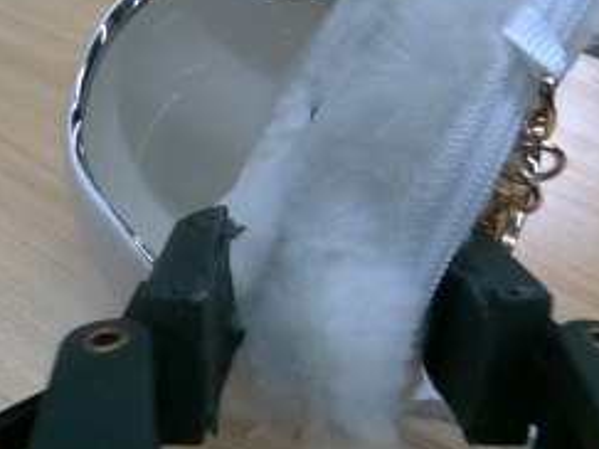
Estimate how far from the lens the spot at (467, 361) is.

7.7 centimeters

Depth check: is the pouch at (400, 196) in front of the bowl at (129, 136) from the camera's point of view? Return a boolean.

true

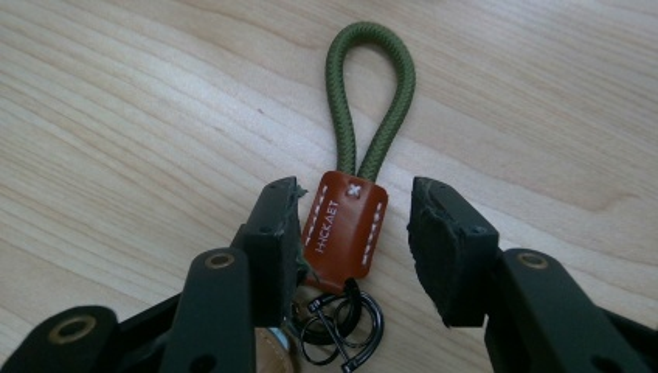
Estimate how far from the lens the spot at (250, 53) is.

13.6 centimeters

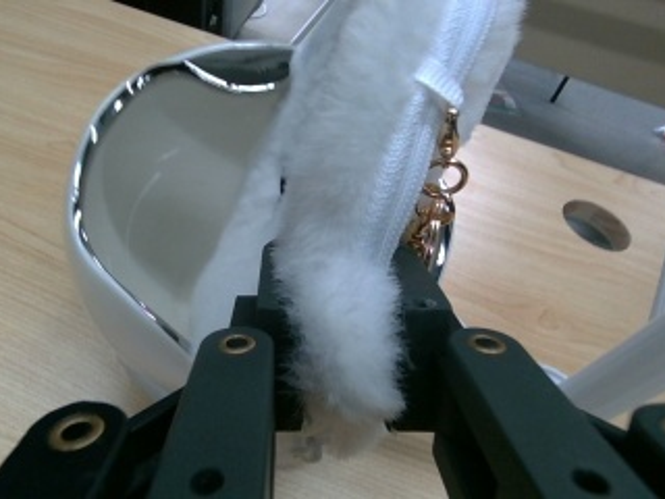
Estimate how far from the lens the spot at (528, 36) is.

130.0 centimeters

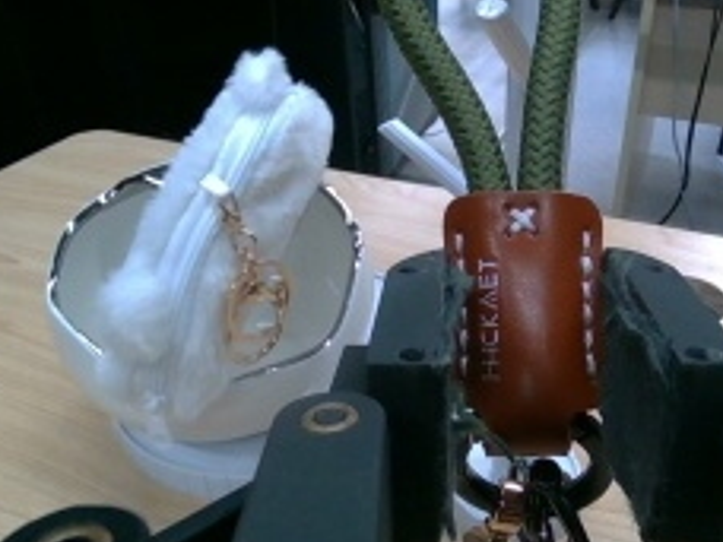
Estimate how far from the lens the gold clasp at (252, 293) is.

24.9 centimeters

